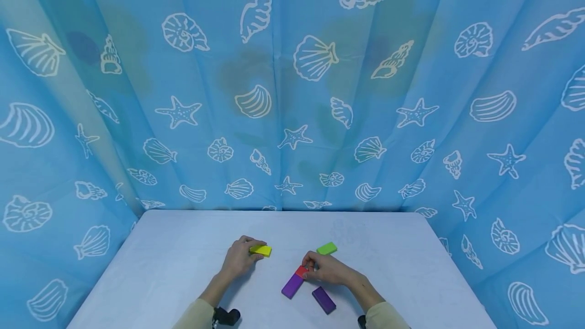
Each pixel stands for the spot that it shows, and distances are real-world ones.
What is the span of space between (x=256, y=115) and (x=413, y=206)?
0.70 m

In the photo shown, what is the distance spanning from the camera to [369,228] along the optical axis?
765 mm

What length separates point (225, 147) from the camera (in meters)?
0.66

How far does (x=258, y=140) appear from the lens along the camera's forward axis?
0.64 meters

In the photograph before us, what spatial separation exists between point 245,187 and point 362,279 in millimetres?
446

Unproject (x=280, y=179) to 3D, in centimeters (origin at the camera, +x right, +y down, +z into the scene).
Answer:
(-2.1, 4.9, 72.5)

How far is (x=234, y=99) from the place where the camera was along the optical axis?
552mm

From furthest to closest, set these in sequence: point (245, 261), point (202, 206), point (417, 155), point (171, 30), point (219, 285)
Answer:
point (202, 206) → point (417, 155) → point (245, 261) → point (219, 285) → point (171, 30)

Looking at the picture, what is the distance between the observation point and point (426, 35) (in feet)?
1.58

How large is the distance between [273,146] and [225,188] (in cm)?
24.4

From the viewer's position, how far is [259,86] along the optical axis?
52.5 centimetres

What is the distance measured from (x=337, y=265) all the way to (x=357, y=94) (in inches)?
18.36

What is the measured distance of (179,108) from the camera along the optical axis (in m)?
0.55

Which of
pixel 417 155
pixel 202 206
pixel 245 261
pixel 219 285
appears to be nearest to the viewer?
pixel 219 285

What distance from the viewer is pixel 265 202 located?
0.80m

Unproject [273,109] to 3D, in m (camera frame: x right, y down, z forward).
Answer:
(-0.036, -0.153, 0.560)

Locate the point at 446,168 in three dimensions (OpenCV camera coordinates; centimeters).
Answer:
(50.6, 1.2, 72.0)

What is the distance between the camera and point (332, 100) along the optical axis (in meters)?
0.56

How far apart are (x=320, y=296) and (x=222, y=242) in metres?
0.34

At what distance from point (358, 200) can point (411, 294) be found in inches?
12.77

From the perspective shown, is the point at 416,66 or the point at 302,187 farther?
the point at 302,187

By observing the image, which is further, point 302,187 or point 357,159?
point 302,187
